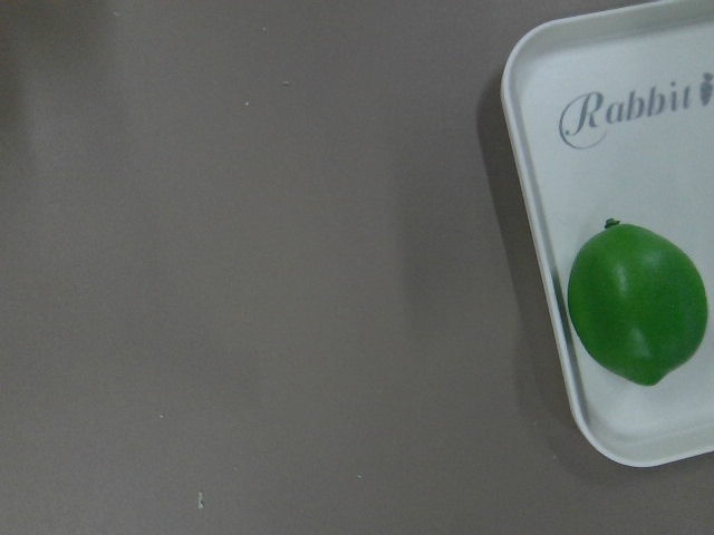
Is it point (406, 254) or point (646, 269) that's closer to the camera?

Point (646, 269), by the look of it.

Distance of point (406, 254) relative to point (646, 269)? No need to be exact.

Straight line: 106 millimeters.

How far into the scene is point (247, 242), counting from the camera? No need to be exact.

Maybe 256 millimeters.

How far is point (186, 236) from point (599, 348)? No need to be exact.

approx 199 millimeters

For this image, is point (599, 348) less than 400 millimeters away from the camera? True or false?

True.

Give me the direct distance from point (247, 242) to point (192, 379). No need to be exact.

About 71 millimeters.

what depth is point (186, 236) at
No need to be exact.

255 millimeters or so.

